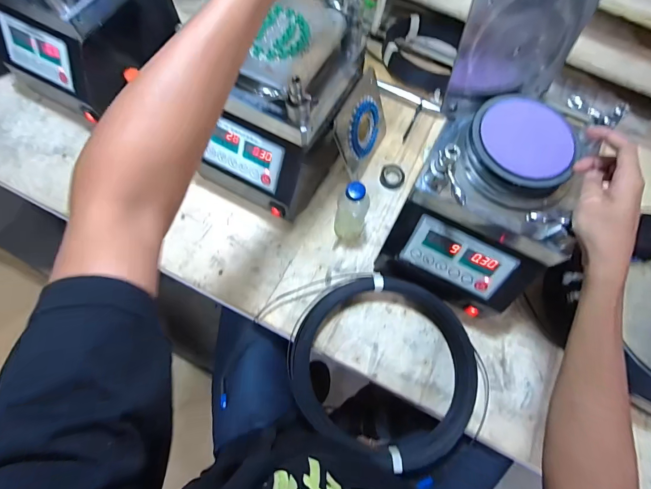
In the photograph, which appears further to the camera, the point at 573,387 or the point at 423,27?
the point at 423,27

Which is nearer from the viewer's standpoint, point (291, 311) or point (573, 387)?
point (573, 387)

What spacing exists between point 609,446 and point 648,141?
888mm

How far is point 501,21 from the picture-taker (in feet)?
1.252

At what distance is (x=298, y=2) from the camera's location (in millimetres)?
507

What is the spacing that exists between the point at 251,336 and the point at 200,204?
0.289 metres

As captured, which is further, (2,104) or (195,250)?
(2,104)

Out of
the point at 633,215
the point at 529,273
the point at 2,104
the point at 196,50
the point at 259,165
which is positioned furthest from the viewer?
the point at 2,104

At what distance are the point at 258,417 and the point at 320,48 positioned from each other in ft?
1.997

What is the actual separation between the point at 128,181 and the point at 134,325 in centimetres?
10.3

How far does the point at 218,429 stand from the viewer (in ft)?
2.003

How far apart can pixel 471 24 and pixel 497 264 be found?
318 millimetres

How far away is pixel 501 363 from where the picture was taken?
23.60 inches

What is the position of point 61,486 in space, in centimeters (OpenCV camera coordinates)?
(-12.0, 11.0, 15.7)

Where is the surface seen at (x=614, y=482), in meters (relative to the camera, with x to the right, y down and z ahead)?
(0.279, 0.229, 0.315)

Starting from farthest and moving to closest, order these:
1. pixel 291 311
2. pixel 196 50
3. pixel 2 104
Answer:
pixel 2 104 > pixel 291 311 > pixel 196 50

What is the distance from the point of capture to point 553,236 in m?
0.413

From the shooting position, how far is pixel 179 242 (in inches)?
26.02

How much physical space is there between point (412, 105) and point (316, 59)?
388 mm

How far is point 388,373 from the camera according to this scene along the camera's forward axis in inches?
23.37

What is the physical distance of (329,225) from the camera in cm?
68.1

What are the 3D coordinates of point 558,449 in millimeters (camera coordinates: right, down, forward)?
(246, 216, 344)

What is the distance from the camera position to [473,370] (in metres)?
0.555
